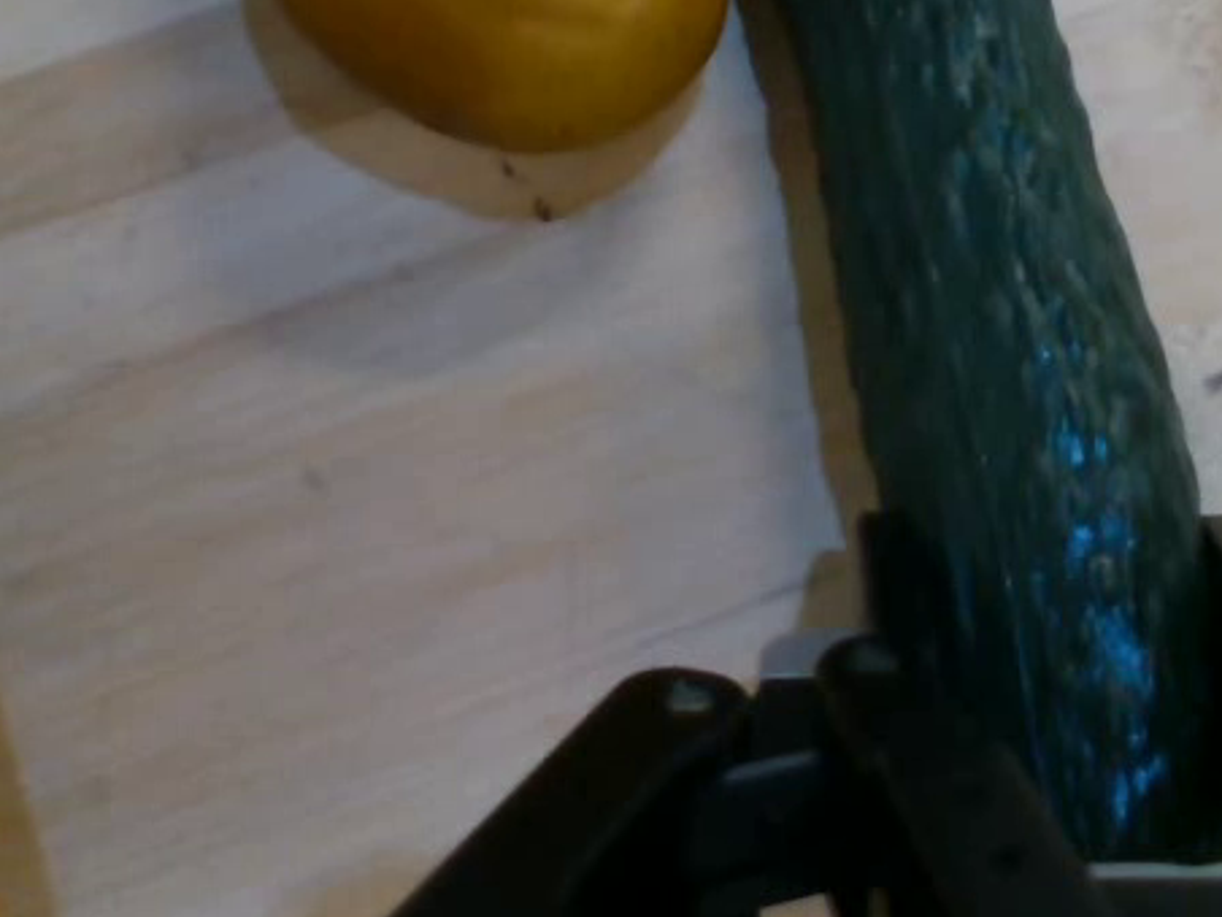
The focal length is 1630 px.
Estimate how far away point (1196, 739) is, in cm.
15.6
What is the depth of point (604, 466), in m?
0.226
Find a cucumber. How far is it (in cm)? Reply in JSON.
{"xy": [1020, 420], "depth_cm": 16.4}
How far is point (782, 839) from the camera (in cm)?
13.4
